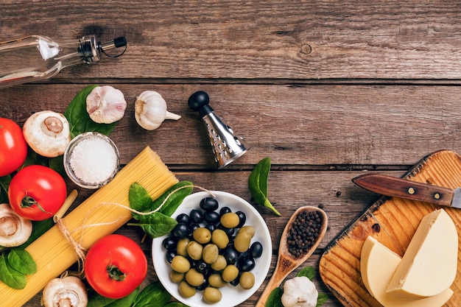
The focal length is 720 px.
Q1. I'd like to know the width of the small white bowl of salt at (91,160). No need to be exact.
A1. ~6 cm.

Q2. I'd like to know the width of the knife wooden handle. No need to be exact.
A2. ~2 cm.

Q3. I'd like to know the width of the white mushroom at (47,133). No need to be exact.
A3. ~5 cm.

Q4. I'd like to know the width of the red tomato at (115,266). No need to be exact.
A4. ~7 cm.

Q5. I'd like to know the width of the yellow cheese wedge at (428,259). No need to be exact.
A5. ~6 cm.

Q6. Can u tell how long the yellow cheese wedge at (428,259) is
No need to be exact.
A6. ~10 cm.

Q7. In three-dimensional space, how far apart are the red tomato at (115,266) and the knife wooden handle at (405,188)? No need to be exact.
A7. ~33 cm.

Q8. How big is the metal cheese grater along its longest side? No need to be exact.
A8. ~9 cm.

